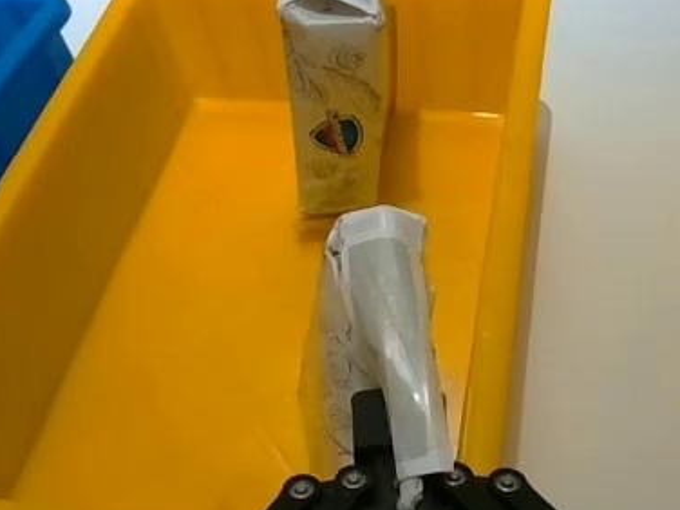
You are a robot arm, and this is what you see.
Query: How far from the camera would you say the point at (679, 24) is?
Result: 0.357 meters.
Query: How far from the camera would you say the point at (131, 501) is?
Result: 0.250 meters.
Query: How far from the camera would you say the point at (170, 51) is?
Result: 0.340 meters.
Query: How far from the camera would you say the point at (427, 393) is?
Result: 0.141 meters.
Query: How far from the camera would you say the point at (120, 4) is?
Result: 0.309 meters.
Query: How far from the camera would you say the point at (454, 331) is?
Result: 0.274 meters.
